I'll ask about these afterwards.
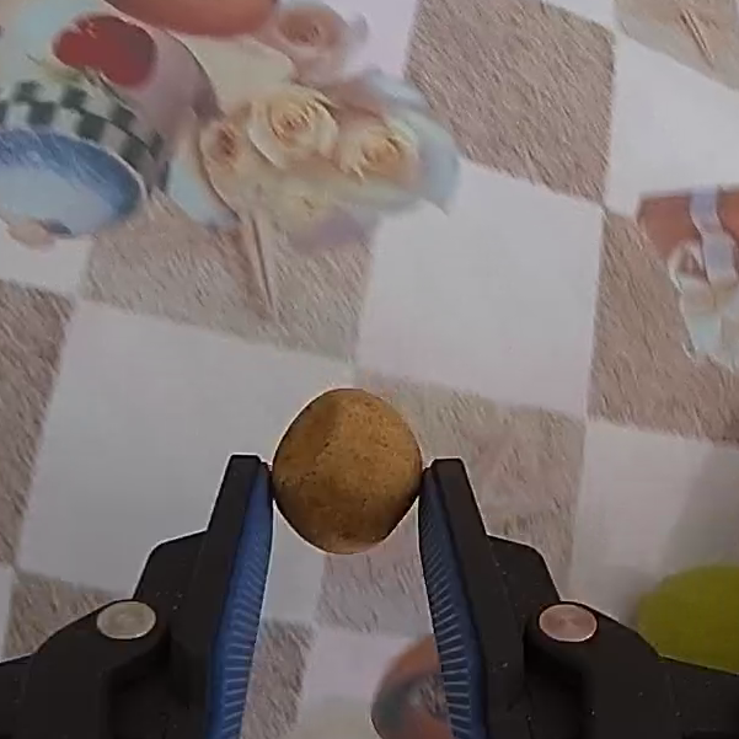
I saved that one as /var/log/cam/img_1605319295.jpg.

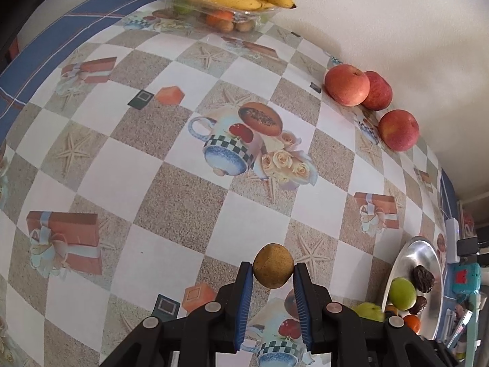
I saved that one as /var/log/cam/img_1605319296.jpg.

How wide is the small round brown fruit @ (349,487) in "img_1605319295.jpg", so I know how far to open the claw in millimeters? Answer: 23
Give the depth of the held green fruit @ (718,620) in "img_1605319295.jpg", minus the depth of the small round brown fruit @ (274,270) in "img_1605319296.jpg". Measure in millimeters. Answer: 46
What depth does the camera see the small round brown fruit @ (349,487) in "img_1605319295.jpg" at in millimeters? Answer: 112
